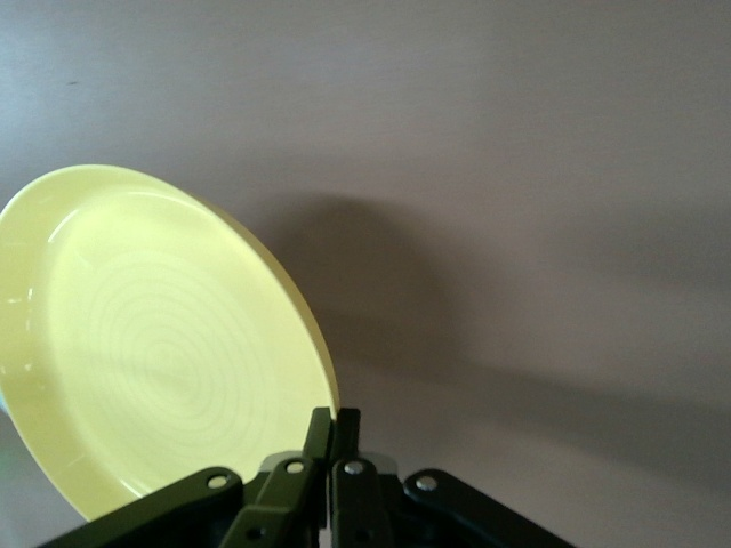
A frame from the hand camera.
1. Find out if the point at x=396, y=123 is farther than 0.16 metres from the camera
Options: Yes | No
Yes
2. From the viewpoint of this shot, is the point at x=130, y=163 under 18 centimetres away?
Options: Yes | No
No
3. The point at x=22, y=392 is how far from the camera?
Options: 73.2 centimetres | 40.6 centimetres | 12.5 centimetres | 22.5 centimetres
22.5 centimetres
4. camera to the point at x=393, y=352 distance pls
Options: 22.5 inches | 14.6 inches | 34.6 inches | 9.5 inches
9.5 inches
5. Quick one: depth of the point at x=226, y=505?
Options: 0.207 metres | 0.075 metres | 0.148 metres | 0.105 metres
0.105 metres
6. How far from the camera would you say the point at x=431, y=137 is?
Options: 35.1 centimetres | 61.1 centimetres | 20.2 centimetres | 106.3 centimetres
20.2 centimetres
